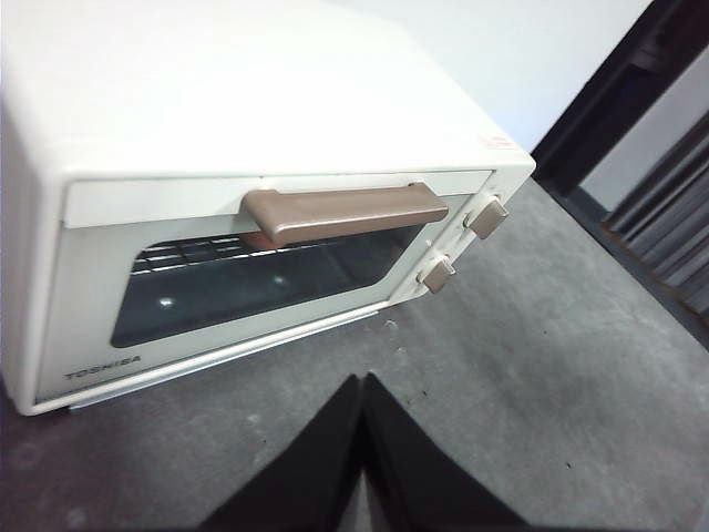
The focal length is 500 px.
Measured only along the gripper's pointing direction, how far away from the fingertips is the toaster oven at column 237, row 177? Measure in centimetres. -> ~11.8 centimetres
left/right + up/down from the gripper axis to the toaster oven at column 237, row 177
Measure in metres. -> left 0.057 metres and up 0.030 metres
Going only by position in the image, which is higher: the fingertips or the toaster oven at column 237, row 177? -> the toaster oven at column 237, row 177
